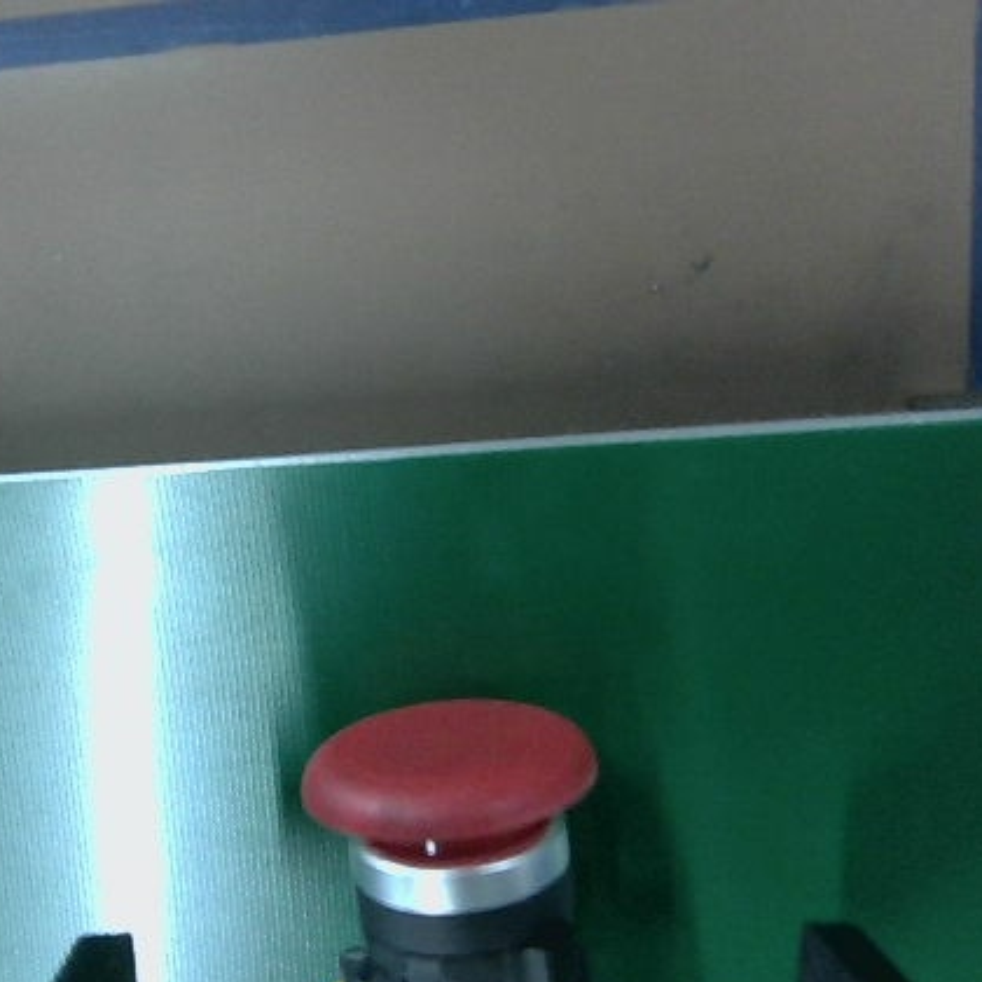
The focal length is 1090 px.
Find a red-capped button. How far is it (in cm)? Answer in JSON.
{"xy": [466, 777], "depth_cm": 14.4}
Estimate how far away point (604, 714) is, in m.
0.161
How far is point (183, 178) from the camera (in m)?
0.233
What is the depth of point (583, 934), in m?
0.167
